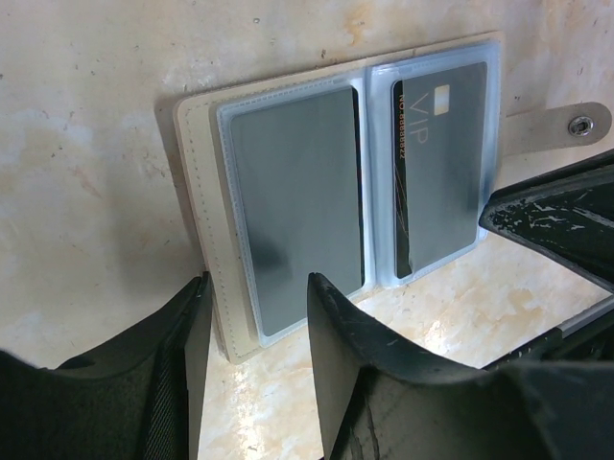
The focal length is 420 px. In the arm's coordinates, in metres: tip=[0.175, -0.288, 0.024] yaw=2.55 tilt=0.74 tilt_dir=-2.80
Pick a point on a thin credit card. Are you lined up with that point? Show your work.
Thin credit card: pixel (438, 100)
Where the gripper would land if it went straight down: (252, 279)
Gap right in the picture ≈ 0.082 m
Gap up in the picture ≈ 0.064 m
Picture right, in the arm's axes = (cos(yaw), sin(yaw)) = (cos(2.55), sin(2.55)) = (-0.830, 0.558)
Picture up, in the arm's axes = (-sin(yaw), cos(yaw)) = (-0.558, -0.830)
Move = gap right × picture right + gap up × picture up = 0.082 × (-0.830, 0.558) + 0.064 × (-0.558, -0.830) = (-0.104, -0.007) m
Goal = tip + move = (0.175, -0.288) + (-0.104, -0.007) = (0.071, -0.295) m
Distance to move = √((-0.104)² + (-0.007)²) = 0.104 m
Lined up (within 0.02 m)? 0.104 ≥ 0.02, so no
